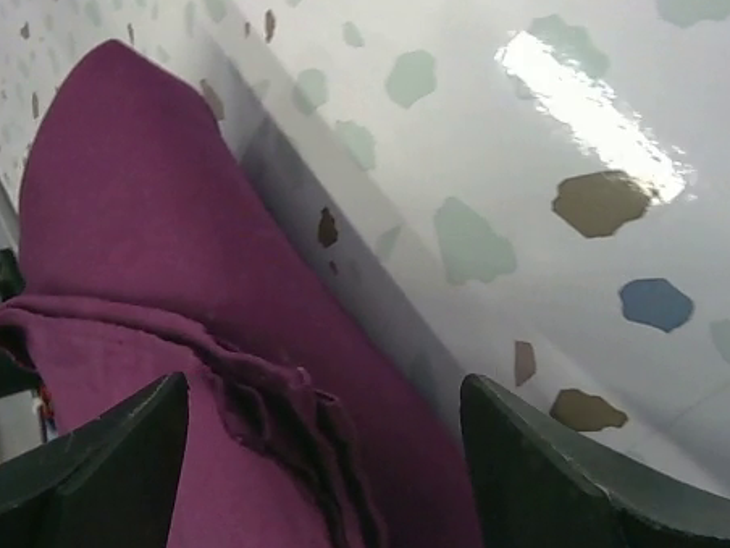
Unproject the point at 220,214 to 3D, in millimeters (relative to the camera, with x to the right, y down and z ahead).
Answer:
(-43, -18, 187)

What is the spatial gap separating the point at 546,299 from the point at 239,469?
0.088m

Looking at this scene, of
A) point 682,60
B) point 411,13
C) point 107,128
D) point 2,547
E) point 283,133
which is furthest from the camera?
point 283,133

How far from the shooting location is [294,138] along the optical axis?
0.223 metres

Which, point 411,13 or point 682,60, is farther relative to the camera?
point 411,13

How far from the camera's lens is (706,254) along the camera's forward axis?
0.132 meters

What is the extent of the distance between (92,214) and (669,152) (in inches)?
6.47

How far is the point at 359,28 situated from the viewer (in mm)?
189

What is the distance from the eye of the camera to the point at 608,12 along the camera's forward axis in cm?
13.6

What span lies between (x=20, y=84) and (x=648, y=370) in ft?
1.510

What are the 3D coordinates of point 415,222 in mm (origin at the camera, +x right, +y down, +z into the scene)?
(15, -15, 189)

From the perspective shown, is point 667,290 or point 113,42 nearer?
point 667,290

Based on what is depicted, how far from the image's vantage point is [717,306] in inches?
5.19

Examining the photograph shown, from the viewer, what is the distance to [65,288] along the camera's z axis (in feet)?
0.685

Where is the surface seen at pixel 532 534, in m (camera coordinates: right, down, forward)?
(0.026, 0.040, 0.097)

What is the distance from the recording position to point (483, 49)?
16.0 cm

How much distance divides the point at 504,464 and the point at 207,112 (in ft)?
0.518

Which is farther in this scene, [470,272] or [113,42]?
[113,42]

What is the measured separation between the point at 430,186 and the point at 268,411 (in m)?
0.078

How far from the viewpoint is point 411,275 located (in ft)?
0.638

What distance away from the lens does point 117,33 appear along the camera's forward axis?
1.013 feet

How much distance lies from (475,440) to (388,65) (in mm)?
108

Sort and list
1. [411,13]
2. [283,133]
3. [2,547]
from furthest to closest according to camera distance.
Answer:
[283,133] → [411,13] → [2,547]
